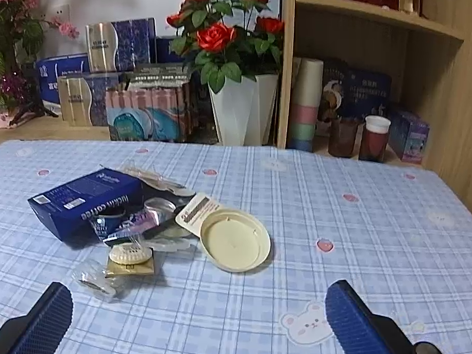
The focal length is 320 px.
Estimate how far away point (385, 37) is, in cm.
77.2
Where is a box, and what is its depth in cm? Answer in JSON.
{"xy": [66, 207], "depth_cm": 40.5}
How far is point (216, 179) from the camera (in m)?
0.59
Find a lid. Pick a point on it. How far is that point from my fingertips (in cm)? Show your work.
Where the fingertips would meet: at (202, 285), depth ≈ 12.9 cm
Lid: at (235, 240), depth ≈ 40.8 cm
Ahead = object depth - fingertip depth = 40.8 - 12.9 = 27.9 cm
Right of the fingertips ≈ 4.4 cm
Down from the fingertips ≈ 1.9 cm
Straight-line distance = √(ahead² + right² + down²) = √(27.9² + 4.4² + 1.9²) = 28.3 cm
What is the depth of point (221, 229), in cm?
41.5
